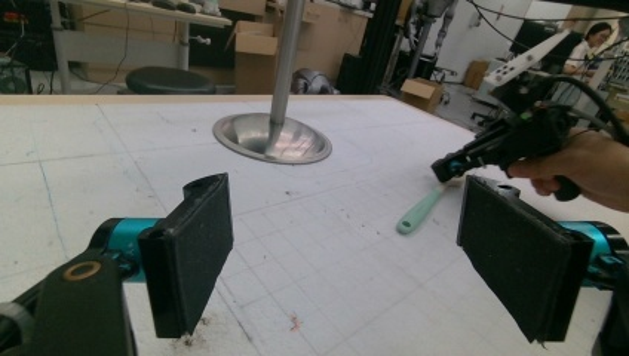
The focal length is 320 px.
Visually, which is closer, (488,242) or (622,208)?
(488,242)

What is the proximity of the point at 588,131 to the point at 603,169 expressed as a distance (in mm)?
40

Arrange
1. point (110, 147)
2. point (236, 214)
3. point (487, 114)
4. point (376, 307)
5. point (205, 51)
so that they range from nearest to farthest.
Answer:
1. point (376, 307)
2. point (236, 214)
3. point (110, 147)
4. point (205, 51)
5. point (487, 114)

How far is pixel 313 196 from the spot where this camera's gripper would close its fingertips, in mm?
193

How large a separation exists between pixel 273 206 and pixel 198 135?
0.15 metres

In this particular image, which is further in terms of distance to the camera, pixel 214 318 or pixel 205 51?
pixel 205 51

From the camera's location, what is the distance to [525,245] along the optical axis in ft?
0.23

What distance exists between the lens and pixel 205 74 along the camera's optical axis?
261.3 centimetres

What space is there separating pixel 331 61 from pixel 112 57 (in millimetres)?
2083

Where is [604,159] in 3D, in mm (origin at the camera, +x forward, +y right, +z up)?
(298, 271, 17)

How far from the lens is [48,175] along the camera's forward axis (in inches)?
9.73

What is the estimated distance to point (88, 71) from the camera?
1.92m

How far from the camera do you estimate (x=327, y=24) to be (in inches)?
118.75

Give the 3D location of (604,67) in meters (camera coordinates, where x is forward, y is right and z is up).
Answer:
(2.926, 2.651, 1.010)

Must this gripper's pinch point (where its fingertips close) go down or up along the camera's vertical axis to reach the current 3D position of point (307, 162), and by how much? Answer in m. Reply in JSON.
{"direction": "up", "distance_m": 0.025}

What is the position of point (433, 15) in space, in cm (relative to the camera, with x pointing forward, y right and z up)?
(313.1, 116.7, 158.8)

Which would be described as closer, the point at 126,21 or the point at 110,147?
the point at 110,147

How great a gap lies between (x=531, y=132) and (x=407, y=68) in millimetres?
3509

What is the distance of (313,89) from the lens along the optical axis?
259.4 cm

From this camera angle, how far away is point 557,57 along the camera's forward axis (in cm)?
306.5

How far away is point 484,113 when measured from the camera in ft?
12.41

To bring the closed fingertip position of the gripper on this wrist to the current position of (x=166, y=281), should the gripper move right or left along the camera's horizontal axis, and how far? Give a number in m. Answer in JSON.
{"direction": "left", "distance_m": 0.040}

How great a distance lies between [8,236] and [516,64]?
17.17 inches

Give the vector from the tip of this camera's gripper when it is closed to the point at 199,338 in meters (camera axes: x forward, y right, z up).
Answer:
(0.049, -0.068, -0.074)

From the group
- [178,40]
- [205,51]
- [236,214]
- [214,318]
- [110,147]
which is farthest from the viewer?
[205,51]

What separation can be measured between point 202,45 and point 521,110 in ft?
8.46

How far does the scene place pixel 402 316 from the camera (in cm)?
20.3
